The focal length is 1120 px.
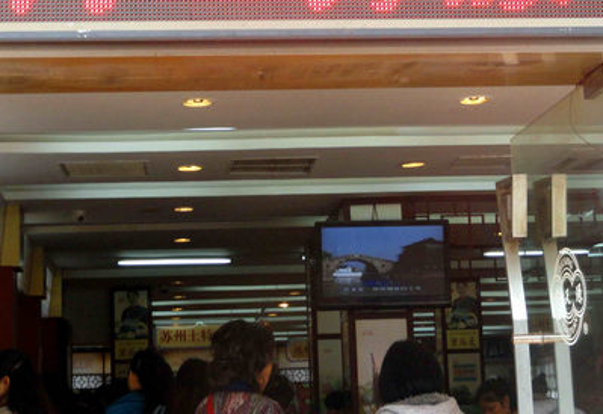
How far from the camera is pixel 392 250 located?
7.63m

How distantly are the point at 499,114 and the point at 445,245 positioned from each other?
6.47 ft

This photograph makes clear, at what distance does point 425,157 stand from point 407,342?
334 centimetres

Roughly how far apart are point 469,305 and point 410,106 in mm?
3551

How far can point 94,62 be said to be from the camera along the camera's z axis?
2.48 m

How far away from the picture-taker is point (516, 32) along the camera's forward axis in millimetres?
2402

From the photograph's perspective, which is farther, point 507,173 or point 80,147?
point 507,173

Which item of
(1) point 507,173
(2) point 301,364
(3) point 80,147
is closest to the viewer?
(3) point 80,147

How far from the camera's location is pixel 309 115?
5.68m

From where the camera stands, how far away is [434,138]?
6.41m

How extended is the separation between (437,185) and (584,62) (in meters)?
5.03

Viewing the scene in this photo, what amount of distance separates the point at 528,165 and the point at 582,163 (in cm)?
29

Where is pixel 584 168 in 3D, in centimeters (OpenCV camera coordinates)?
(73, -10, 292)

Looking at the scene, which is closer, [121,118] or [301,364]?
[121,118]

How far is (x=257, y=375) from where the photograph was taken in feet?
13.7

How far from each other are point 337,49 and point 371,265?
5.25m

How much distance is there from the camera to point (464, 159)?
6.86 m

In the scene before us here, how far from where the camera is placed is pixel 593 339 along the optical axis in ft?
9.45

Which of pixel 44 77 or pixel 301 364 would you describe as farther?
pixel 301 364

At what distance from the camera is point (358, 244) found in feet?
24.9

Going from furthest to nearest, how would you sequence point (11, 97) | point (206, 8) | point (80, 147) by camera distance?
point (80, 147) > point (11, 97) > point (206, 8)

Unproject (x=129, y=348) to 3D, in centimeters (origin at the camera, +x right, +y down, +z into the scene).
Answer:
(-200, 164, 1303)

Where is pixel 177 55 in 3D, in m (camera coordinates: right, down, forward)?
(-0.27, -0.33, 2.42)
